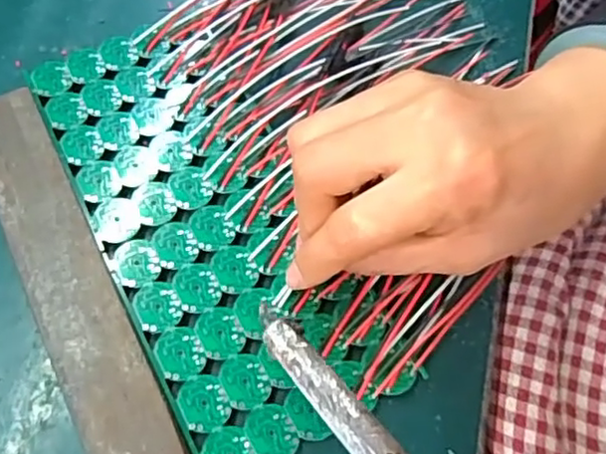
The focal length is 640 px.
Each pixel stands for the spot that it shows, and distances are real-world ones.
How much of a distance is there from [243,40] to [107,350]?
16.9 cm

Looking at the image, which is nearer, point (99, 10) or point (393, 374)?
point (393, 374)

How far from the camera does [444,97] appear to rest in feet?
0.746

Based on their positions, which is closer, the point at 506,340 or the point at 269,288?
the point at 269,288

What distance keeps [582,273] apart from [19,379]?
0.273m

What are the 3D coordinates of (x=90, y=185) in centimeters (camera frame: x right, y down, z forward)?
(-9.9, -1.9, 29.0)

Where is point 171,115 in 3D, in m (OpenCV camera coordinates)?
(-0.065, -0.055, 0.309)

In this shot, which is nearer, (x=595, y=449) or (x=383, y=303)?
(x=383, y=303)

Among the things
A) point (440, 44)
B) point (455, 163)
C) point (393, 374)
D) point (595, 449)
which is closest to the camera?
point (455, 163)

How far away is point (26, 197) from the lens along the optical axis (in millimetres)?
276

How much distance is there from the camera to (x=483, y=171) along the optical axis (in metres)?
0.213

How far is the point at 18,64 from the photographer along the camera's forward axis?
1.051 feet

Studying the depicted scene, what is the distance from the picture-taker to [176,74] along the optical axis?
1.050 feet

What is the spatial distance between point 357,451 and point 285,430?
0.068m

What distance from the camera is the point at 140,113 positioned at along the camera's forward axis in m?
0.309

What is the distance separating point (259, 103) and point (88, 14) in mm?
116

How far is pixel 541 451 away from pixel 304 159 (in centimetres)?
18.2

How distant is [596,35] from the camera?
0.287 meters

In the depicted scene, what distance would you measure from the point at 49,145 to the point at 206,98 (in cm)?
8.0

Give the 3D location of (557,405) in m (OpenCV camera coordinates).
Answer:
(0.118, 0.083, 0.327)

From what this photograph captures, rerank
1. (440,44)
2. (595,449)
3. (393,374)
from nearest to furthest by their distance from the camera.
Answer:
(393,374) < (595,449) < (440,44)

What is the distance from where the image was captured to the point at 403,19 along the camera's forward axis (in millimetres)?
345

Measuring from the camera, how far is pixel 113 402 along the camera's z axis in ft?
0.809
